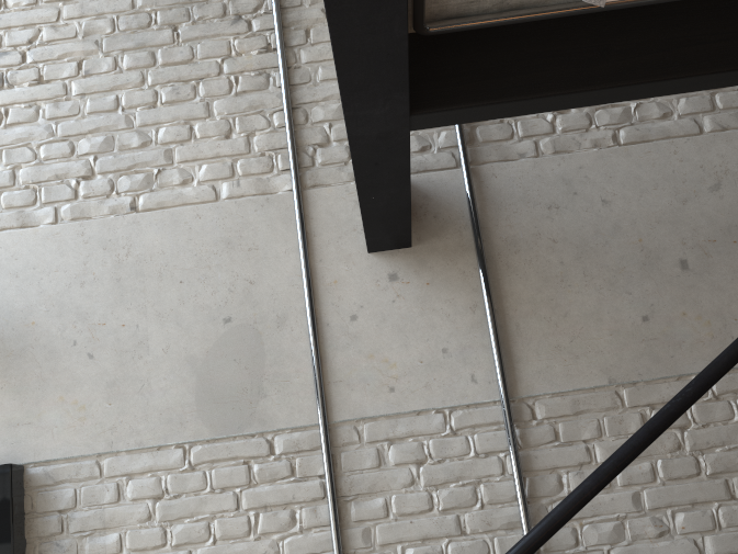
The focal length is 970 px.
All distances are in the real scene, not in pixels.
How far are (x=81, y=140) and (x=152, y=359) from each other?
2.70 ft

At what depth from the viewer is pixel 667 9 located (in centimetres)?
223

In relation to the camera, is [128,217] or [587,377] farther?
[128,217]

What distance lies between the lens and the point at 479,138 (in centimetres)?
328

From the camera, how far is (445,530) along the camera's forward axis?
2.96 meters

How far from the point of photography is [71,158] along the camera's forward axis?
333 centimetres

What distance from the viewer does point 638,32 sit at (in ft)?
7.26

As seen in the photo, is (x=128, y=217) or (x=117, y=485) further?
(x=128, y=217)

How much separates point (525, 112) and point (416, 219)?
3.25 ft

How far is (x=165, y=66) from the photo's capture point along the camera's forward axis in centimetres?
341

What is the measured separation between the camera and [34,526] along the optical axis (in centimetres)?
302

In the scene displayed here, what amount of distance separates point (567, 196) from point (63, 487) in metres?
1.86

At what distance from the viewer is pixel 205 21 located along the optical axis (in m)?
3.44

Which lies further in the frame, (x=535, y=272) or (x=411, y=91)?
(x=535, y=272)

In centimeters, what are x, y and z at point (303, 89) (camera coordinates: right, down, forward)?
(-23, -65, 335)

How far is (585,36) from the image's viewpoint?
2.22 meters

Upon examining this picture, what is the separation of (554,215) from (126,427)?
1.54 meters

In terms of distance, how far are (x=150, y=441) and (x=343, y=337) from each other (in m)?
0.69

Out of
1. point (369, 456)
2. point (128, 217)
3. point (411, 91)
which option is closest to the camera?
point (411, 91)

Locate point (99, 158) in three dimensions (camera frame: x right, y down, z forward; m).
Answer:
(-0.93, -0.41, 3.33)

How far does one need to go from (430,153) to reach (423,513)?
1178 mm

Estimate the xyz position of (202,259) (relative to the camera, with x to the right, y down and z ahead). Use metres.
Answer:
(-0.55, -0.06, 3.21)

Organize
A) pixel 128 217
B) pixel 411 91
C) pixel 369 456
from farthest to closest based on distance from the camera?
1. pixel 128 217
2. pixel 369 456
3. pixel 411 91
